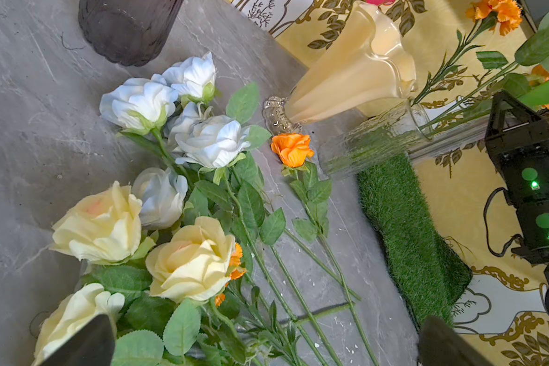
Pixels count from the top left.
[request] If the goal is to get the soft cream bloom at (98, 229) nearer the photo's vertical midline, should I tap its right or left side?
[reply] Left.
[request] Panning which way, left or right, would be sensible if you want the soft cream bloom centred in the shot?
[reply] Left.
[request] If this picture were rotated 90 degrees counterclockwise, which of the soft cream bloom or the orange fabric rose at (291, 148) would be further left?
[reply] The orange fabric rose.
